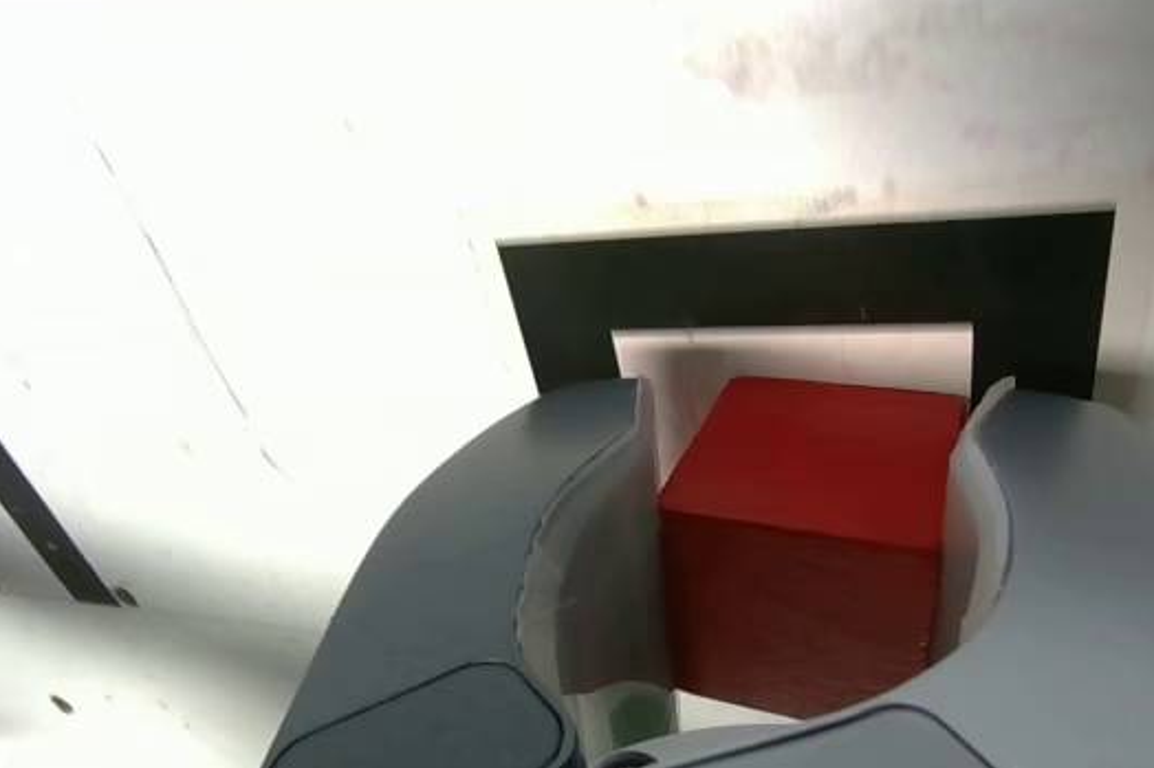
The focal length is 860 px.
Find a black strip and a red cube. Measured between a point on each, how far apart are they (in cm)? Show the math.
Black strip: at (1020, 278), depth: about 12.8 cm
Red cube: at (804, 498), depth: about 12.0 cm
Difference across the image: about 4.7 cm
Depth difference = 12.8 - 12.0 = 0.8 cm
Total distance = sqrt(difference across the image^2 + depth difference^2) = sqrt(4.7^2 + 0.8^2) = 4.8 cm
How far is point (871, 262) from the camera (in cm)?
13.3
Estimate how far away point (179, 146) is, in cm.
15.9
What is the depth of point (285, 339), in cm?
17.9
